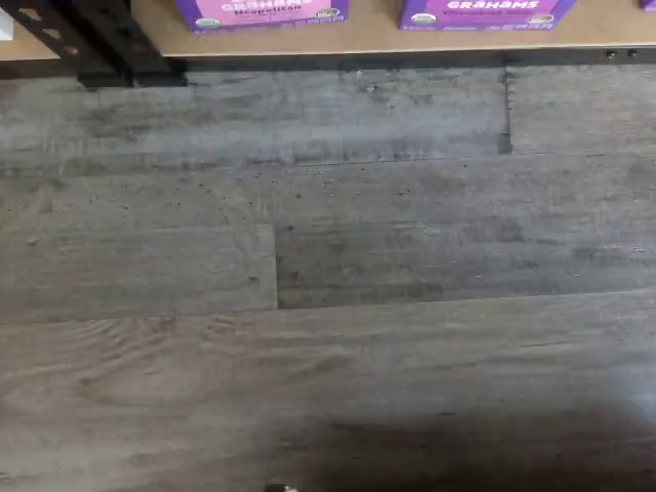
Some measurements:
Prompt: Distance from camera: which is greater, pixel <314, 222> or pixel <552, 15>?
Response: pixel <314, 222>

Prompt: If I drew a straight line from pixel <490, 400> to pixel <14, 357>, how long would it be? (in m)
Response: 0.467

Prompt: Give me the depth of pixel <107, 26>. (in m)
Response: 0.479

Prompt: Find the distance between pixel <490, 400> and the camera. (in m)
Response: 0.609

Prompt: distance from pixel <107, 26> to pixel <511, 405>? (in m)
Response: 0.492

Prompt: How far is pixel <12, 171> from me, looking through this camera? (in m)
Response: 0.617

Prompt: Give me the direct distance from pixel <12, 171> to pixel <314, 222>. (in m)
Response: 0.303

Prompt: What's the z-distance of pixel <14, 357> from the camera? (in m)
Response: 0.607

